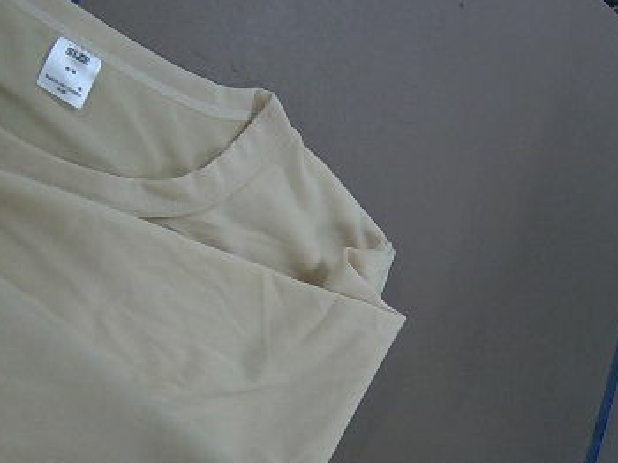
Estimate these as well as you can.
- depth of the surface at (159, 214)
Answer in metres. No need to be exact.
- About 0.38 metres.
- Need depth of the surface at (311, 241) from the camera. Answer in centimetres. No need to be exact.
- About 42 centimetres from the camera.
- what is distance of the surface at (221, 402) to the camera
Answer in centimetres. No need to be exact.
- Close to 38 centimetres.
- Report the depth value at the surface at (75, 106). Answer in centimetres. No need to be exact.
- It's 37 centimetres away.
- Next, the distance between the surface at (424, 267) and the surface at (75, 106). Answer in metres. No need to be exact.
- Around 0.20 metres, point to point.
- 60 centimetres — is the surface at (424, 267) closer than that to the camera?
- Yes.
